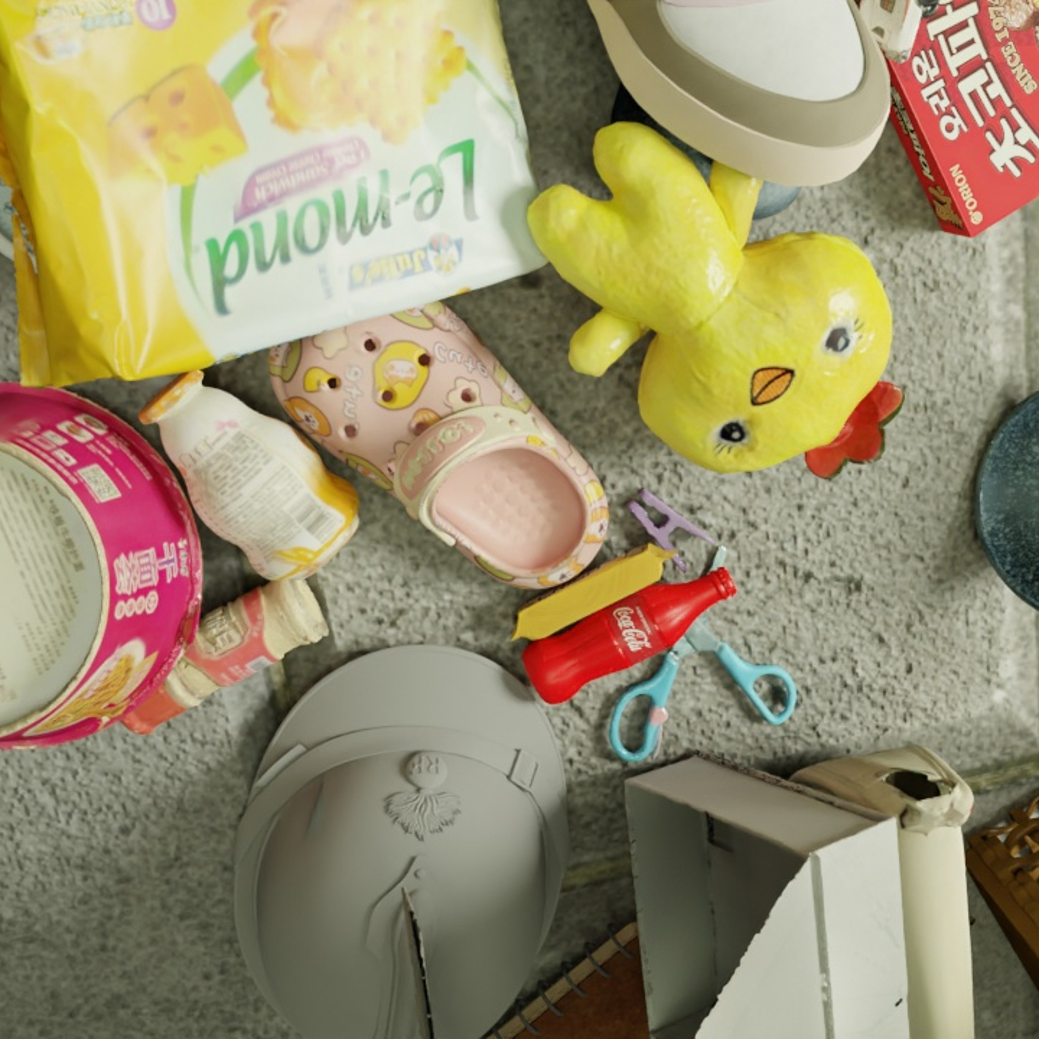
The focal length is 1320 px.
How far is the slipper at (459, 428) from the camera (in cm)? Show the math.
Edges: (315, 334), (587, 565)
True size across the line of sight ≈ 17.4 cm
Apparent size = √((587 - 315)² + (565 - 334)²) = 357 px
Depth = focal length · true size / apparent size = 1320 · 17.4 / 357 = 64.3 cm
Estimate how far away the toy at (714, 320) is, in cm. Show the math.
Edges: (528, 206), (882, 436)
True size across the line of sight ≈ 20.3 cm
Apparent size = √((882 - 528)² + (436 - 206)²) = 422 px
Depth = focal length · true size / apparent size = 1320 · 20.3 / 422 = 63.5 cm
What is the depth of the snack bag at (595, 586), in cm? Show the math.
Edges: (512, 634), (675, 553)
True size across the line of sight ≈ 9.7 cm
Apparent size = √((675 - 512)² + (634 - 553)²) = 182 px
Depth = focal length · true size / apparent size = 1320 · 9.7 / 182 = 70.4 cm
